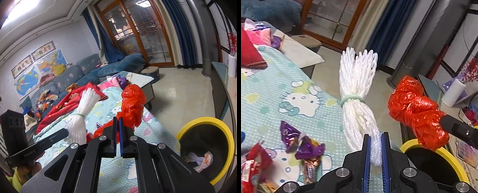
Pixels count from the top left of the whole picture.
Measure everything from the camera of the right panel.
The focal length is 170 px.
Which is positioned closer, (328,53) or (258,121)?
(258,121)

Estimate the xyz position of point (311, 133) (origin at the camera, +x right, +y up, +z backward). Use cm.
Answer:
(-9.2, -6.8, -30.5)

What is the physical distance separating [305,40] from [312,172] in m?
1.580

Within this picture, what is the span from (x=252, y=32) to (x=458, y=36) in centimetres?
196.5

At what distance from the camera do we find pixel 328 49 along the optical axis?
7.352 feet

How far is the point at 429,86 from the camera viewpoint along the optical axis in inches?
49.04

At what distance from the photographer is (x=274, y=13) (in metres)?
1.431

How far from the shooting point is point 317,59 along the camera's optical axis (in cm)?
90.3

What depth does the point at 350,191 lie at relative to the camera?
0.067m

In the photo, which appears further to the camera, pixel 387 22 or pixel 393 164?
pixel 387 22

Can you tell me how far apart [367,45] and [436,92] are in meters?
1.139

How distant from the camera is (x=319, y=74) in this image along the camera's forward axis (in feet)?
5.369

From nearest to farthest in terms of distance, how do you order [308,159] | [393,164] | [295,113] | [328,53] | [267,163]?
[393,164]
[267,163]
[308,159]
[295,113]
[328,53]

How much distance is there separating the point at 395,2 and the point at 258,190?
6.762ft

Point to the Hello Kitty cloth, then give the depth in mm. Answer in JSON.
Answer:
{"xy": [270, 90], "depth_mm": 348}

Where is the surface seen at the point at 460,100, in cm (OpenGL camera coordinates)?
(76.5, -3.0, -111.5)

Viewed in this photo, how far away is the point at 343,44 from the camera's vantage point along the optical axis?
2339 millimetres

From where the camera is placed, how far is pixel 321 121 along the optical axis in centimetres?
33.9
